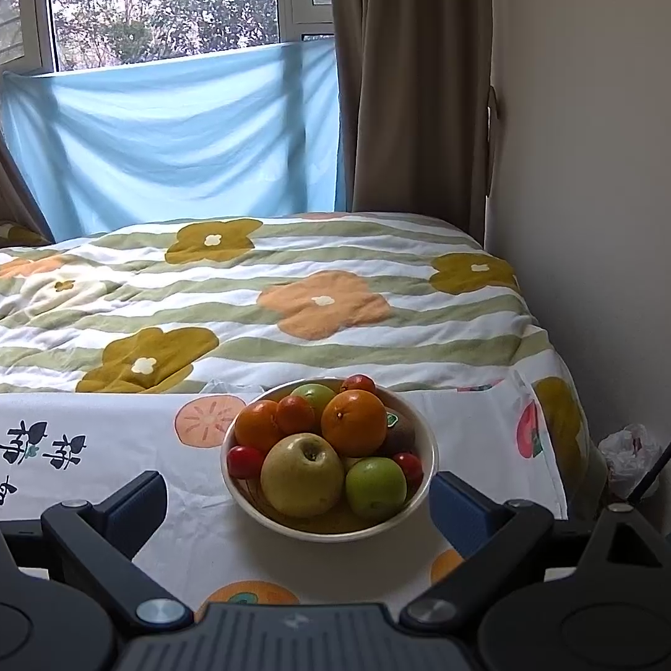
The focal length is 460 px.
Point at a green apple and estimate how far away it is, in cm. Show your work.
Pixel: (376, 483)
Edge pixels: (345, 489), (406, 489)
Size in the image = 406 - 345 = 61 px
True size: about 5.1 cm
Distance from the camera = focal length * true size / size in the image = 460 * 5.1 / 61 = 38.5 cm
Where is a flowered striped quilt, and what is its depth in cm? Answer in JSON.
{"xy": [400, 299], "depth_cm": 103.5}
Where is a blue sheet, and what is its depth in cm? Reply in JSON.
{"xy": [225, 134], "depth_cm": 152.6}
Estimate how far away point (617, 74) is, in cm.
64.1
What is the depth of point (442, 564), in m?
0.355
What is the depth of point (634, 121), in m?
0.640
